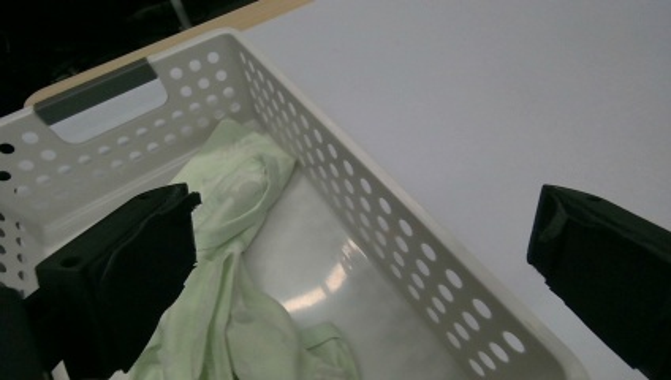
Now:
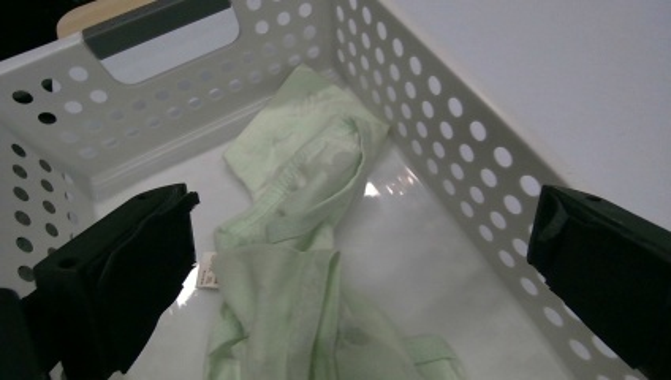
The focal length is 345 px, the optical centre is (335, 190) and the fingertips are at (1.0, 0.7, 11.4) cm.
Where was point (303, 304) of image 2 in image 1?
[204, 299]
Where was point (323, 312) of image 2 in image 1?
[218, 302]
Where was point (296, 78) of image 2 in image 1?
[222, 129]
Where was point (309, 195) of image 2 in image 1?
[218, 216]
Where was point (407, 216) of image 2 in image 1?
[312, 231]
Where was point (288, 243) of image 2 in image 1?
[199, 254]
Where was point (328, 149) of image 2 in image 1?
[238, 180]
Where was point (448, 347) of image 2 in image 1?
[337, 330]
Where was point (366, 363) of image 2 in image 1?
[251, 337]
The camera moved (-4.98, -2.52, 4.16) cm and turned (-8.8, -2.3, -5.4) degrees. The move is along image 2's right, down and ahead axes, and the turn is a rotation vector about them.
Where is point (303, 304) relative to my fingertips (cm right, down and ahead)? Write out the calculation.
Same point in image 1: (204, 299)
Lens distortion: small
Corrected for the turn = (204, 299) rotated by (8.8, 2.3, 5.4) degrees = (217, 231)
Shift in x = 217 - 303 = -86 px
Pixels from centre = 217 - 335 = -118 px
Depth = (focal length * move right - pixels from centre * move ahead) / shift = (345 * (-4.98) - (-118) * 4.16) / (-86) = (-1718.1 - (-490.88)) / (-86) = -1227.22 / (-86) = 14.3 cm
Right of the camera = (x - centre x) * depth / focal length = (303 - 335) * 14.3 / 345 = -1.3 cm
Down from the camera = (y - centre y) * depth / focal length = (304 - 190) * 14.3 / 345 = 4.7 cm
From the fingertips = (right, down, depth) - fingertips = (-1.3, 4.7, 14.3) - (1.0, 0.7, 11.4) = (-2.3, 4.0, 2.9) cm
Would the fingertips close on that exact spot? no
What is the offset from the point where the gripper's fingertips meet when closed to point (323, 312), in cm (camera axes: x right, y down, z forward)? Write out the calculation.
Same point in image 1: (218, 302)
Lens distortion: small
Corrected for the turn = (218, 302) rotated by (8.8, 2.3, 5.4) degrees = (230, 235)
Shift in x = 230 - 323 = -93 px
Pixels from centre = 230 - 335 = -105 px
Depth = (focal length * move right - pixels from centre * move ahead) / shift = (345 * (-4.98) - (-105) * 4.16) / (-93) = (-1718.1 - (-436.8)) / (-93) = -1281.3 / (-93) = 13.8 cm
Right of the camera = (x - centre x) * depth / focal length = (323 - 335) * 13.8 / 345 = -0.5 cm
Down from the camera = (y - centre y) * depth / focal length = (312 - 190) * 13.8 / 345 = 4.9 cm
From the fingertips = (right, down, depth) - fingertips = (-0.5, 4.9, 13.8) - (1.0, 0.7, 11.4) = (-1.5, 4.2, 2.4) cm
Would the fingertips close on that exact spot? no
